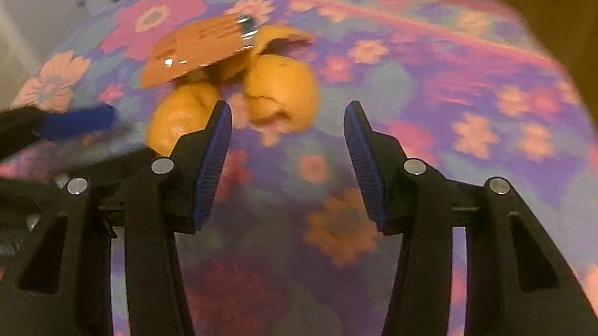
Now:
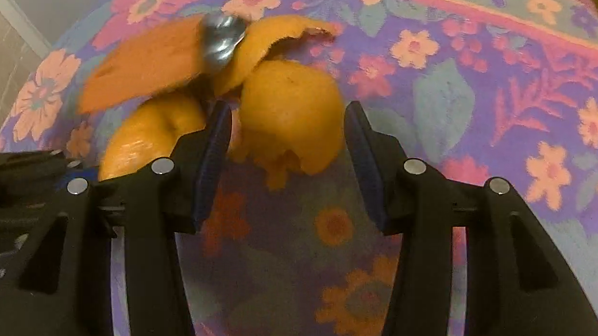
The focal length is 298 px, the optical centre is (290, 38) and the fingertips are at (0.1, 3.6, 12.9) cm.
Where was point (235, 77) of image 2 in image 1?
[236, 68]
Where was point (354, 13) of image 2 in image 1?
[324, 27]
